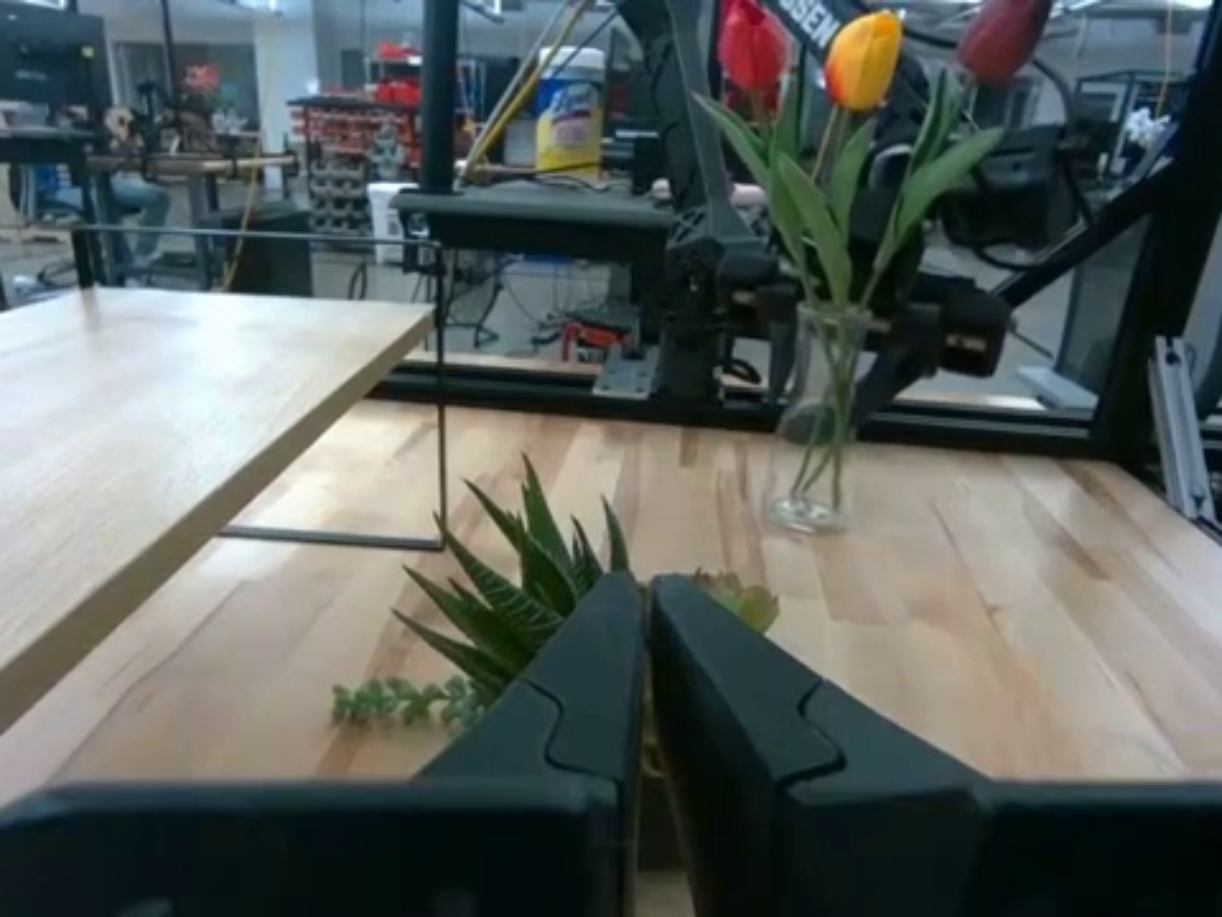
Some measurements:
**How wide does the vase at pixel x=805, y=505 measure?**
4.7 cm

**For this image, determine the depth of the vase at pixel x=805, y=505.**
58.6 cm

